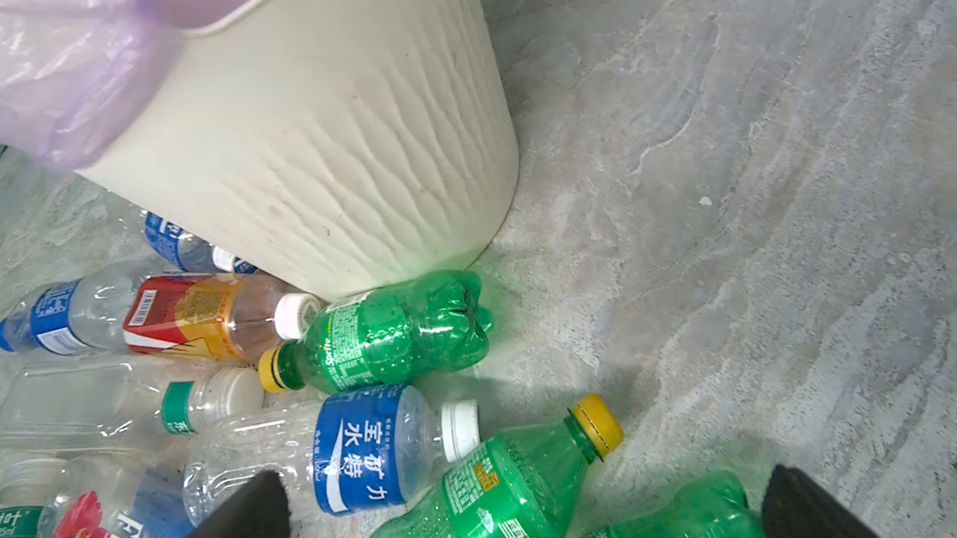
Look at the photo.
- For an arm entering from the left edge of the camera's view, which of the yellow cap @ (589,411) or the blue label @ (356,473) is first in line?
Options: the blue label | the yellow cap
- the blue label
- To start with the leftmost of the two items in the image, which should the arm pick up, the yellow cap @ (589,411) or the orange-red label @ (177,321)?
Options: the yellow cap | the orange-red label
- the orange-red label
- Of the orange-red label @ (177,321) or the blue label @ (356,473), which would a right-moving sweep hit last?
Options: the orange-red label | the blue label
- the blue label
